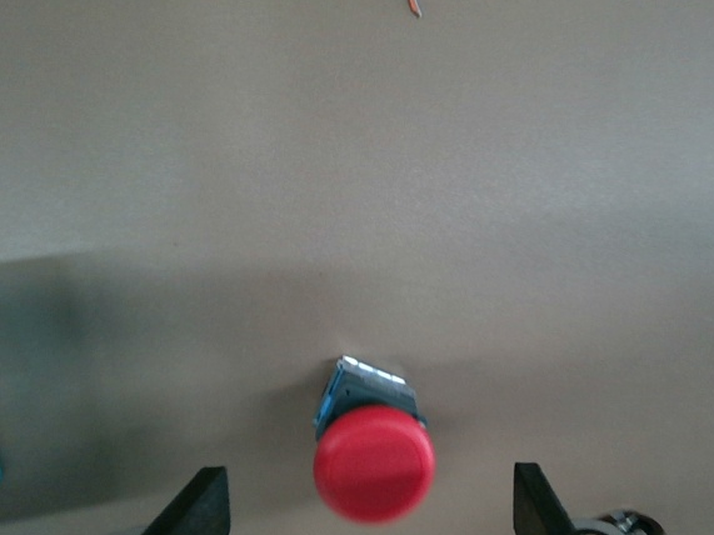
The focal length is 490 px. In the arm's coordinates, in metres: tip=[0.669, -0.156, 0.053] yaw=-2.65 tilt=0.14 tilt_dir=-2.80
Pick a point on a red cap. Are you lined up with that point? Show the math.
Red cap: at (374, 463)
Where the gripper would land: (373, 476)
Error right in the picture ≈ 0.000 m
Error up in the picture ≈ 0.008 m
Picture right, in the arm's axes = (cos(yaw), sin(yaw)) = (cos(-2.65), sin(-2.65)) = (-0.882, -0.472)
Picture up, in the arm's axes = (-sin(yaw), cos(yaw)) = (0.472, -0.882)
Move = error right · picture right + error up · picture up = 0.000 · (-0.882, -0.472) + 0.008 · (0.472, -0.882) = (0.004, -0.007) m
Goal = tip + move = (0.669, -0.156) + (0.004, -0.007) = (0.673, -0.163) m
Distance to move = √(0.004² + (-0.007)²) = 0.008 m
Lined up (within 0.02 m)? 0.008 < 0.02, so yes
